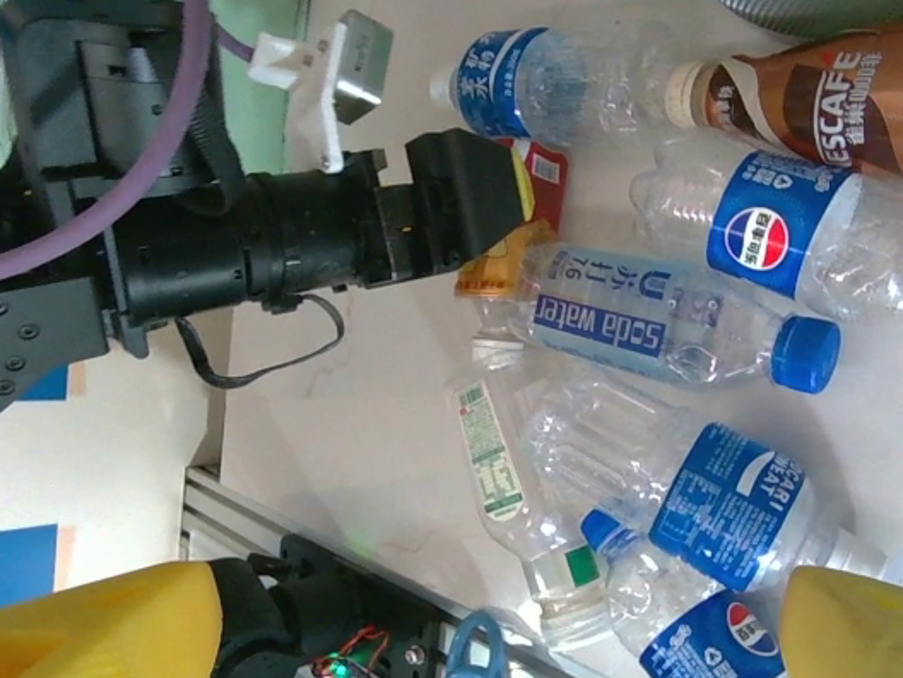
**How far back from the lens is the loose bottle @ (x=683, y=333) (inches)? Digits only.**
11.9

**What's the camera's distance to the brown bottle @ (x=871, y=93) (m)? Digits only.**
0.249

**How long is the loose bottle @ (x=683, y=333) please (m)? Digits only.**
0.155

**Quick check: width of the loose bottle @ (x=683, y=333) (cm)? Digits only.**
5.4

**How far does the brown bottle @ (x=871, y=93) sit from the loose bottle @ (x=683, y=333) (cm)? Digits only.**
11.7

